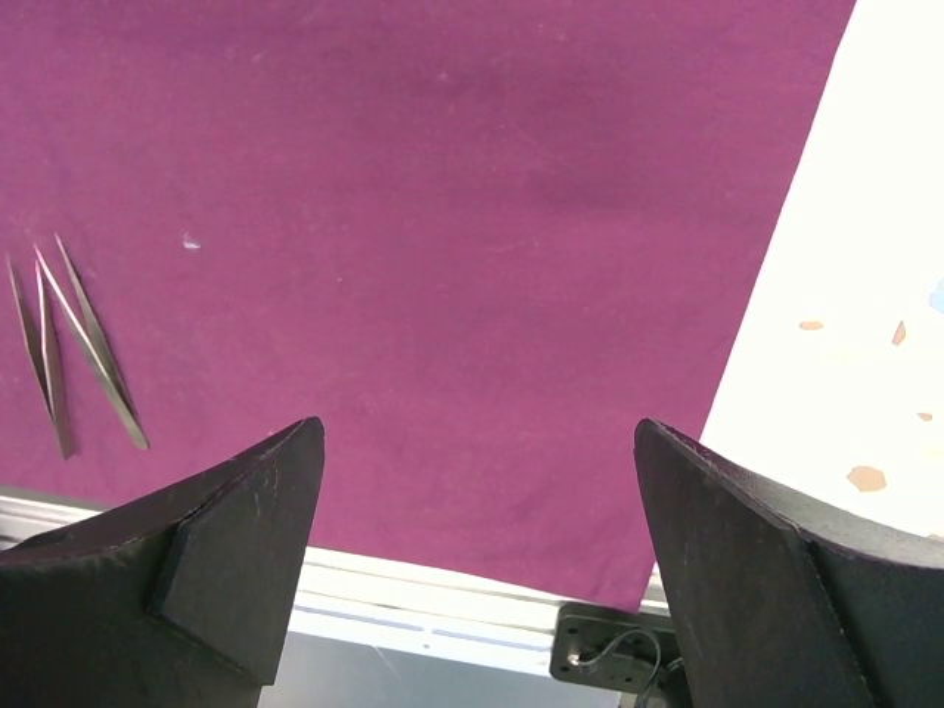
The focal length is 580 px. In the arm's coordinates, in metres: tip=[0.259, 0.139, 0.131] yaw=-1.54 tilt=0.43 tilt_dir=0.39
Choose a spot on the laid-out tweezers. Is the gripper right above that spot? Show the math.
Laid-out tweezers: pixel (86, 328)
Going straight down, the gripper lands at: (524, 279)
Offset right in the picture ≈ -0.231 m
Offset up in the picture ≈ -0.039 m
Picture right, in the arm's axes = (cos(yaw), sin(yaw)) = (cos(-1.54), sin(-1.54)) = (0.031, -1.000)
Picture up, in the arm's axes = (-sin(yaw), cos(yaw)) = (1.000, 0.031)
Move = offset right × picture right + offset up × picture up = -0.231 × (0.031, -1.000) + (-0.039) × (1.000, 0.031) = (-0.046, 0.230) m
Goal = tip + move = (0.259, 0.139) + (-0.046, 0.230) = (0.213, 0.369) m
Distance to move = √((-0.046)² + 0.230²) = 0.235 m
Lined up (within 0.02 m)? 0.235 ≥ 0.02, so no
